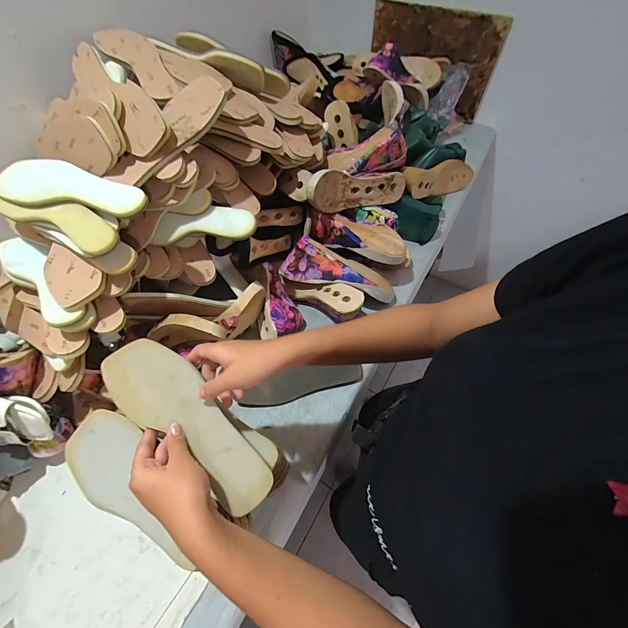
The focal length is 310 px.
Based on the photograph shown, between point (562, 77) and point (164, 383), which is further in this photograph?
point (562, 77)

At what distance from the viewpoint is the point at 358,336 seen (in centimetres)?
36.3

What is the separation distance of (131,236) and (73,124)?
0.554 ft

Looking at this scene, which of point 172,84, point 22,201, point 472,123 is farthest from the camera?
point 472,123

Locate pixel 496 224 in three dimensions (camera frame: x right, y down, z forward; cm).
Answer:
(71.8, -35.4, 123.0)

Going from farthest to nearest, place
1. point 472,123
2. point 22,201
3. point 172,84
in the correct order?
point 472,123, point 172,84, point 22,201

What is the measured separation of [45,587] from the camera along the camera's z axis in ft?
1.518

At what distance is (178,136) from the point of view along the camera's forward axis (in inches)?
18.50

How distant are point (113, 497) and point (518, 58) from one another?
1.399 m

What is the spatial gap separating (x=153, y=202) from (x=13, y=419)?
1.303ft

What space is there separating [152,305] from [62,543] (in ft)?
1.289

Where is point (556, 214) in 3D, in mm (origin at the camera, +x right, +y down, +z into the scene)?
(974, -400, 1253)

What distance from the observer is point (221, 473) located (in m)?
0.337

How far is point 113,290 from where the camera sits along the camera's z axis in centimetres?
47.8

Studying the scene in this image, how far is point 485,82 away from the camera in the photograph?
924 millimetres

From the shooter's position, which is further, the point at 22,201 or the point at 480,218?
the point at 480,218

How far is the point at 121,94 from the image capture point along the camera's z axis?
455 mm

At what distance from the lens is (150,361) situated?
38.0cm

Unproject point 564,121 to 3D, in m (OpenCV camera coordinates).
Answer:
(0.907, -0.696, 1.128)

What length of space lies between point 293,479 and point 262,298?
0.321m

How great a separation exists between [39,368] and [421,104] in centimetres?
110.1

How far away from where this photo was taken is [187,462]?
310mm

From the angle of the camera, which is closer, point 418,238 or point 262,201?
point 262,201
